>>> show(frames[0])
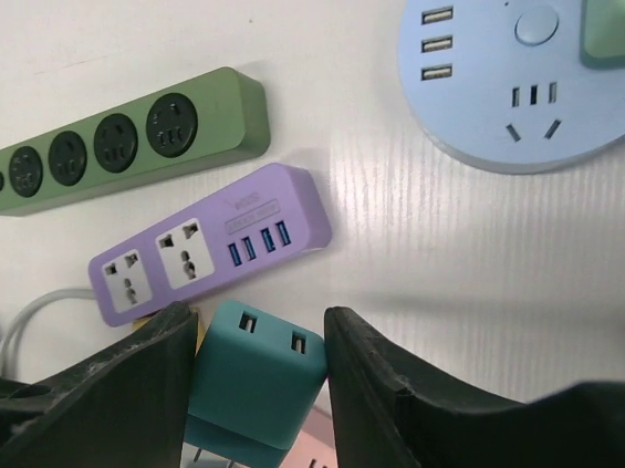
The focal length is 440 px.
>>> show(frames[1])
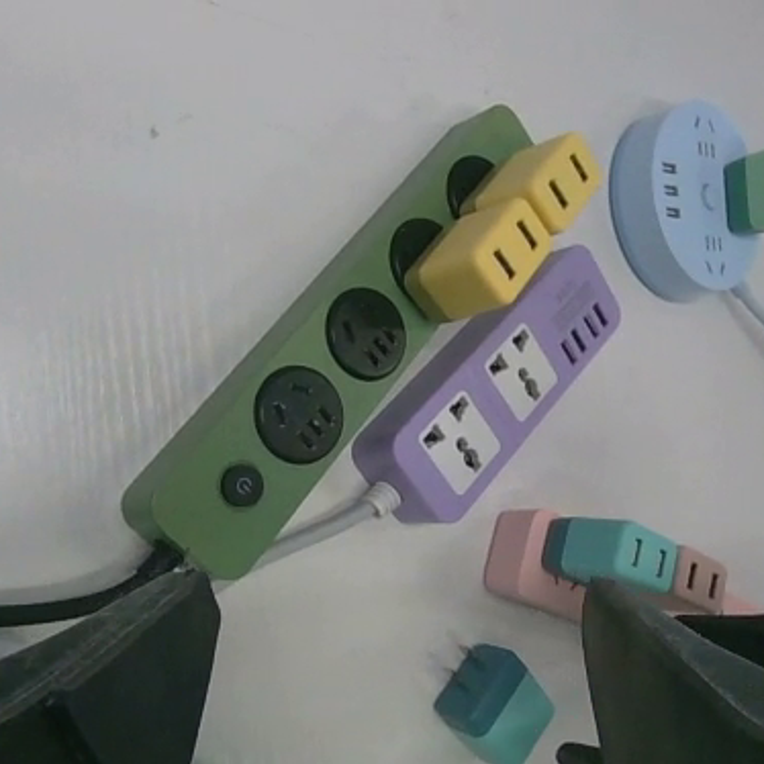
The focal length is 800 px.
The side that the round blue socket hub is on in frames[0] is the right.
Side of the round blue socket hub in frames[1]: right.
